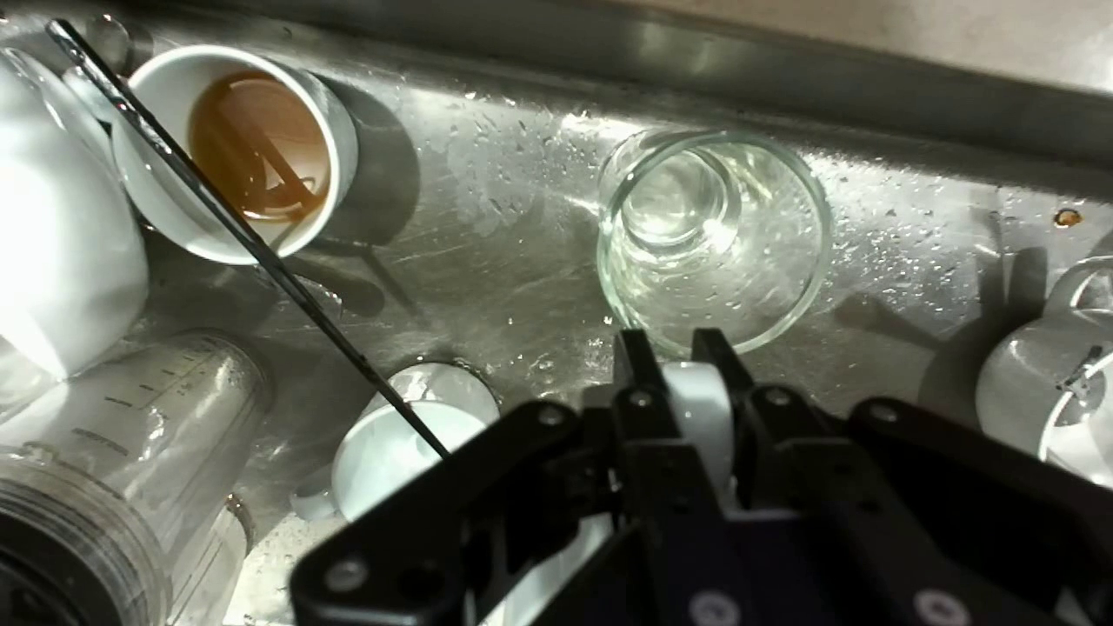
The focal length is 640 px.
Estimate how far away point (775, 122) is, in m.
0.325
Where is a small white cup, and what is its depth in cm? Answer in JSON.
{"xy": [168, 83], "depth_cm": 26.5}
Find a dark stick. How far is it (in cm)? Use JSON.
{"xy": [59, 31], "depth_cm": 23.7}
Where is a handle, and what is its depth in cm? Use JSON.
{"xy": [310, 496], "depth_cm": 32.4}
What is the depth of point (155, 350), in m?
0.300
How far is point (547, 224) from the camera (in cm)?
34.8
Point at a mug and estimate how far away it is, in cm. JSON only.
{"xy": [1045, 407], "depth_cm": 31.7}
